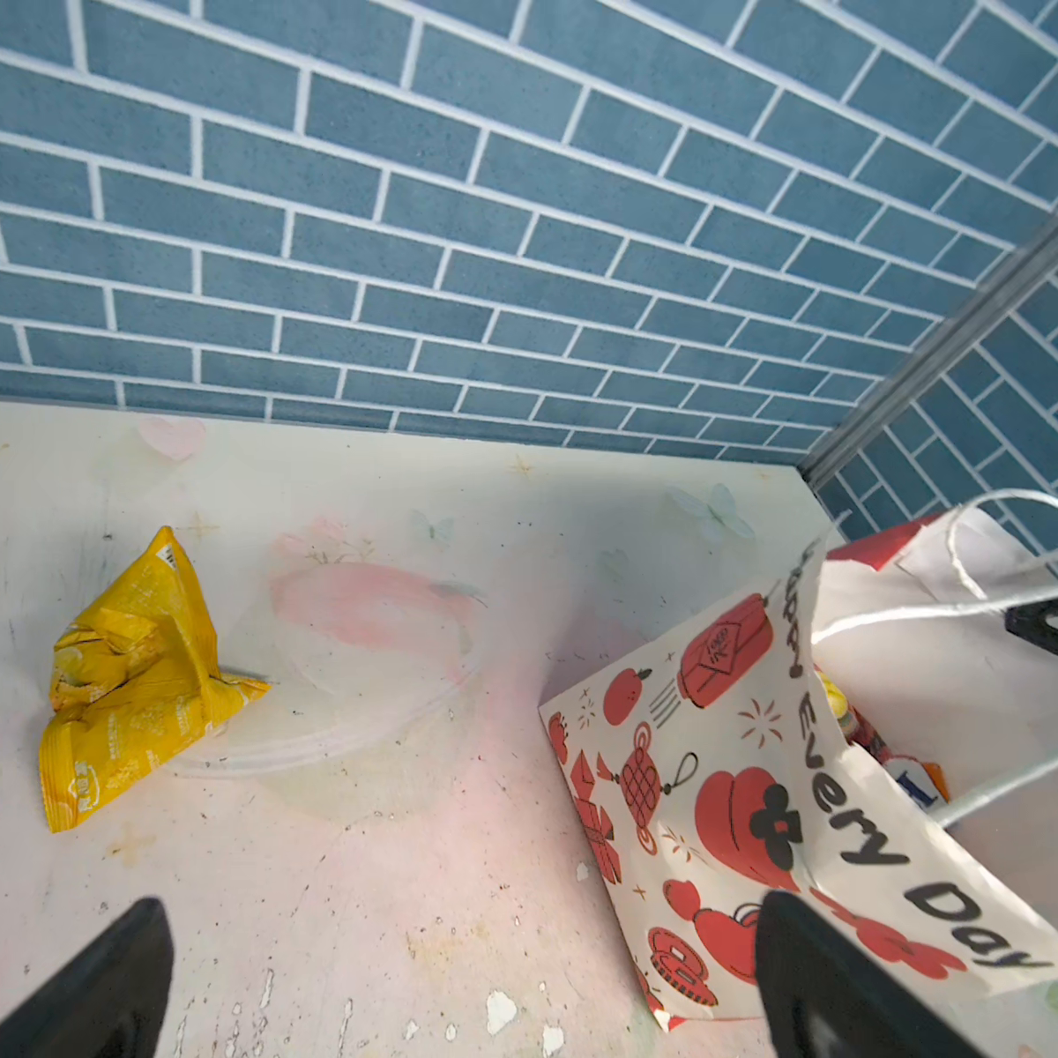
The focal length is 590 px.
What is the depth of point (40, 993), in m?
0.074
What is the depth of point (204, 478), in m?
0.484
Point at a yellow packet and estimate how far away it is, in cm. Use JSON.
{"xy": [144, 692], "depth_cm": 33.8}
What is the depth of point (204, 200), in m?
0.409
